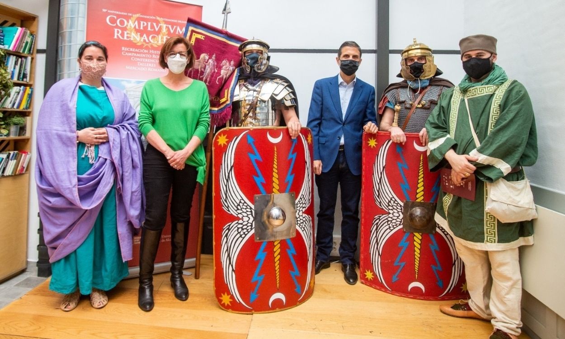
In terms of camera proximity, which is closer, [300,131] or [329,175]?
[300,131]

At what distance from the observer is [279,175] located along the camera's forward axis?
1812 millimetres

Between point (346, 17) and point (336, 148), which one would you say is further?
point (346, 17)

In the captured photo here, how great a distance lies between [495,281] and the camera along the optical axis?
1.67 meters

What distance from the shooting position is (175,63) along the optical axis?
190cm

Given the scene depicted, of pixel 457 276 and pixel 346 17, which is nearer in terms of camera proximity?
pixel 457 276

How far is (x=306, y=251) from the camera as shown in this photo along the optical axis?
1.93 m

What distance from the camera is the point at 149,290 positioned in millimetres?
1950

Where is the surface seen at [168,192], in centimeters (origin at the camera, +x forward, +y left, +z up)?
(196, 67, -13)

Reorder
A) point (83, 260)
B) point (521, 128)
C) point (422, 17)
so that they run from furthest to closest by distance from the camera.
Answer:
point (422, 17) > point (83, 260) > point (521, 128)

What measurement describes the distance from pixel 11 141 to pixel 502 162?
313 cm

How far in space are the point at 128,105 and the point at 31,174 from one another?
1151 mm

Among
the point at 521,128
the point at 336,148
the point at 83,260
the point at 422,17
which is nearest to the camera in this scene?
the point at 521,128

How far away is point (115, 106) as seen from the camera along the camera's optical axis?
77.3 inches

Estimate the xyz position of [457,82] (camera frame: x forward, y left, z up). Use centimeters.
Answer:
(275, -144, 71)

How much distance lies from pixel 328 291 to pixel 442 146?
1.11 m

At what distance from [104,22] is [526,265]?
296 cm

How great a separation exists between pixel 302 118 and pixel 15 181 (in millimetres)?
2183

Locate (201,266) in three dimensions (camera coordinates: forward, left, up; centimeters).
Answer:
(252, 61, -73)

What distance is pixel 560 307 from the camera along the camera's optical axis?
4.75ft

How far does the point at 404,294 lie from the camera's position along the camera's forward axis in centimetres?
205

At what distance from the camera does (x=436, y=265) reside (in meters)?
1.99

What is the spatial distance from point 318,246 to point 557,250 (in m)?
1.39
